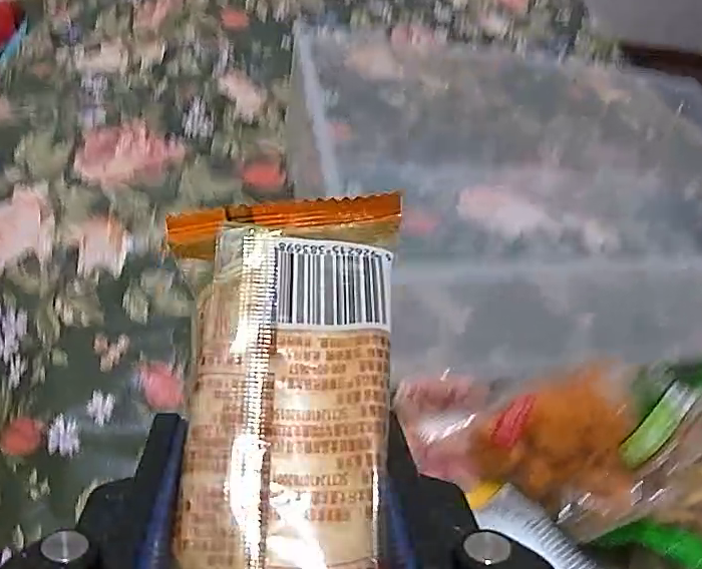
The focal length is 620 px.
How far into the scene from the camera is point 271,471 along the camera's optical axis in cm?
9.5

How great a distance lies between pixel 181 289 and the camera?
0.838ft

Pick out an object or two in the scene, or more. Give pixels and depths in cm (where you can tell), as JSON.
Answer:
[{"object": "floral bed cover", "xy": [38, 189], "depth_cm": 28.8}, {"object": "orange-edged snack packet", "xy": [291, 420], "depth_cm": 10.0}, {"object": "clear plastic box", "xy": [550, 189]}]

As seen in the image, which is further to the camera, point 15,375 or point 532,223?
point 532,223

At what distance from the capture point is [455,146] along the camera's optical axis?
333mm

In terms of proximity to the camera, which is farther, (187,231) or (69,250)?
(69,250)

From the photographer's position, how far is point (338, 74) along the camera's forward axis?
287mm

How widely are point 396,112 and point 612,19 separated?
6.414 ft

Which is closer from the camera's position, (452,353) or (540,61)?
(452,353)

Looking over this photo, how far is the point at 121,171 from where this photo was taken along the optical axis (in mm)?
301

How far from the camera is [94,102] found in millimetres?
384

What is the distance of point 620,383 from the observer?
0.196 metres

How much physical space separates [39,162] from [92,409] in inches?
6.35

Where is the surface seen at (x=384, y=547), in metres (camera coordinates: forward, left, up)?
(0.090, -0.006, -0.041)

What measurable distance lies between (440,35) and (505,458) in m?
0.499

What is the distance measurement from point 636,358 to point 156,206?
0.236 meters

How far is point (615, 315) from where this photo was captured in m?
0.224

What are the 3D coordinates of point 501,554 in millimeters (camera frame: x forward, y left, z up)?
(78, -22, -37)
